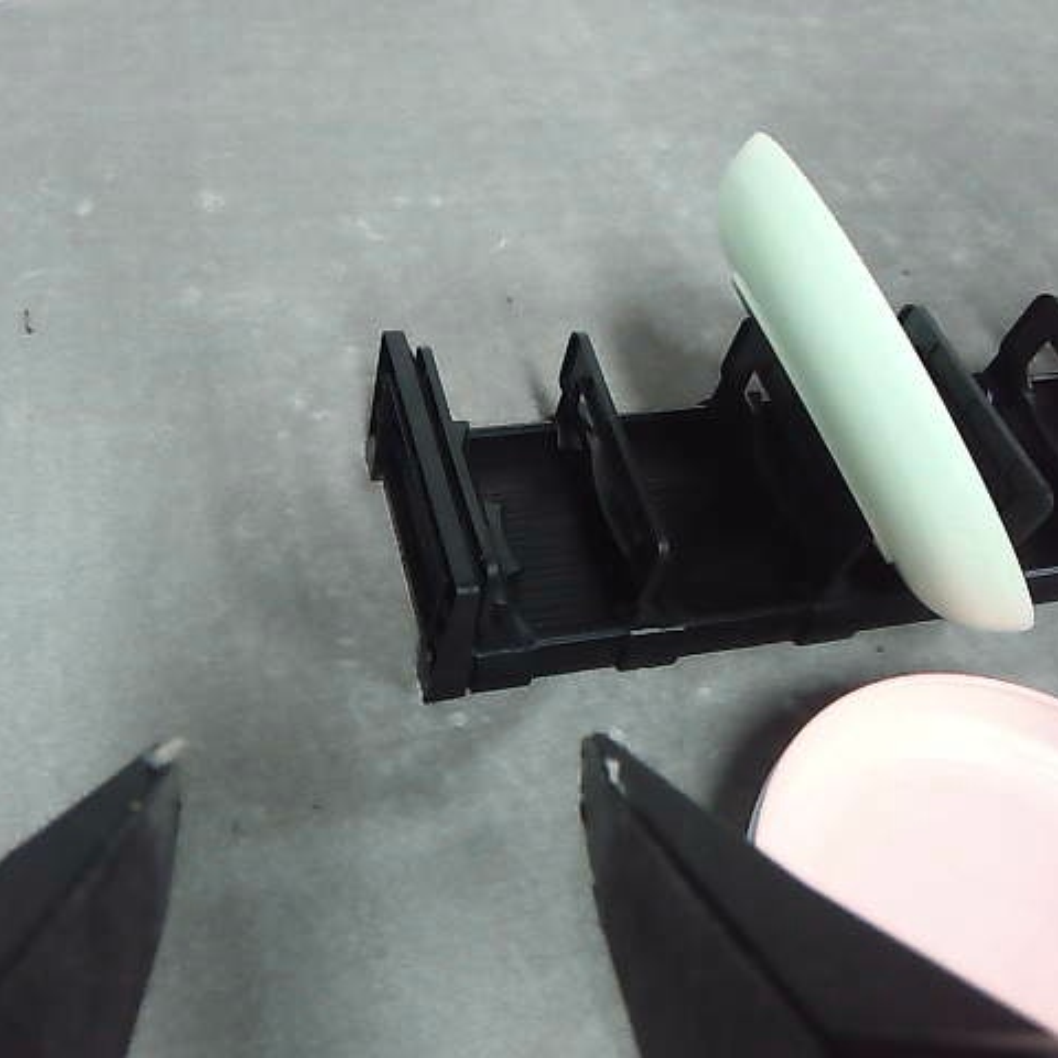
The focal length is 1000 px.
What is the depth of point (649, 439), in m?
0.450
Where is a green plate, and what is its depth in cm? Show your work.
Location: (862, 419)
Opposite edges: (735, 158), (997, 630)
Span in pixels = √((997 - 735)² + (630 - 158)²) = 540 px
Real span ≈ 17.2 cm
Distance = focal length · real span / span in pixels = 1000 · 17.2 / 540 = 31.9 cm
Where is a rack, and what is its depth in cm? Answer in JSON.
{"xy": [609, 532], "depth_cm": 40.6}
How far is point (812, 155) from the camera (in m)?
0.608
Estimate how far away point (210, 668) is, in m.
0.380
